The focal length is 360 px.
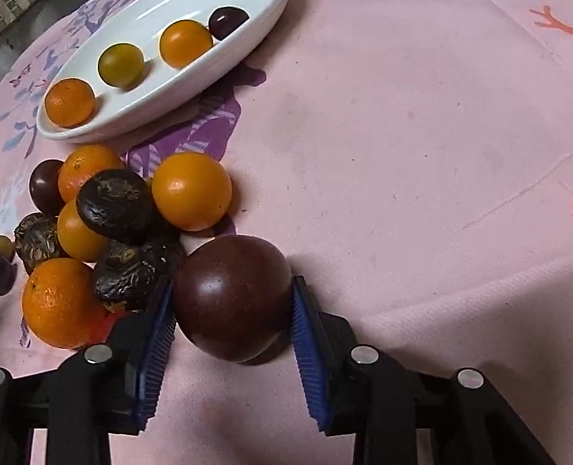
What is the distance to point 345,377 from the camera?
7.8cm

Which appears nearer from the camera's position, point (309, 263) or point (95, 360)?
point (95, 360)

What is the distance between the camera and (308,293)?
110 millimetres

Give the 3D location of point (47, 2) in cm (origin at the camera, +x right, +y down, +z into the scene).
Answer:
(-80.0, -78.5, 85.4)

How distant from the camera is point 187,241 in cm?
16.6

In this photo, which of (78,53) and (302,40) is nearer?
(302,40)

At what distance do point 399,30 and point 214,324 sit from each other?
7.22 inches

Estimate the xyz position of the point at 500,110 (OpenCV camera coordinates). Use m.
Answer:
(0.095, -0.049, 0.132)

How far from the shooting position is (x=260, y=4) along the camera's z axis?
0.802ft

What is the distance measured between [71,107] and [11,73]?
55.9 centimetres

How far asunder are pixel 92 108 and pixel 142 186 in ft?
0.536

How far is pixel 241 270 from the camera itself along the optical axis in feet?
0.334

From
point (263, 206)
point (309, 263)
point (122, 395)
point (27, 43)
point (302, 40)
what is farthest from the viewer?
point (27, 43)

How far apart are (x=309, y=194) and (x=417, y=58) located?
0.095 metres

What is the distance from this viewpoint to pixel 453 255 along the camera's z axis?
0.115 m

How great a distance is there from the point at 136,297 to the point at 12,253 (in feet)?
0.563

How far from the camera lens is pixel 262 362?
0.403ft

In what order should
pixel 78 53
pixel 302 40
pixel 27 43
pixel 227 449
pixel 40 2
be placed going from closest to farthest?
pixel 227 449 → pixel 302 40 → pixel 78 53 → pixel 40 2 → pixel 27 43

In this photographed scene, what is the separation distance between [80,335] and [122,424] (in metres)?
0.097

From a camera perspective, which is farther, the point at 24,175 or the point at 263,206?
the point at 24,175

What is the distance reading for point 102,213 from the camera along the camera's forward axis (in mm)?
133

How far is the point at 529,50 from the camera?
0.445 feet

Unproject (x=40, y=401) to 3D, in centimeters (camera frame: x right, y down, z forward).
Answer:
(-5.2, 4.0, 6.1)
